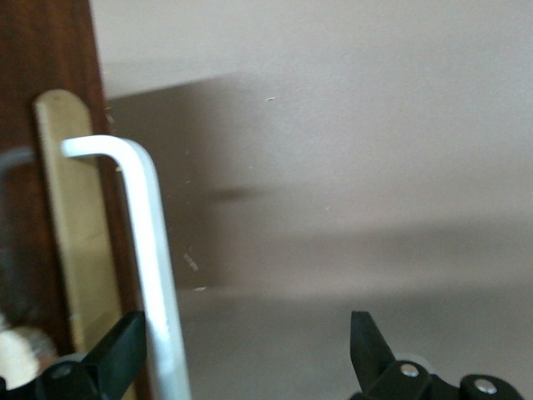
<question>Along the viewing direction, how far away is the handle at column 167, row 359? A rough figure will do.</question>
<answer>14 cm</answer>
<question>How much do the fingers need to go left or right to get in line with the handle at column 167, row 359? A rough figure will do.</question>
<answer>left 3 cm</answer>
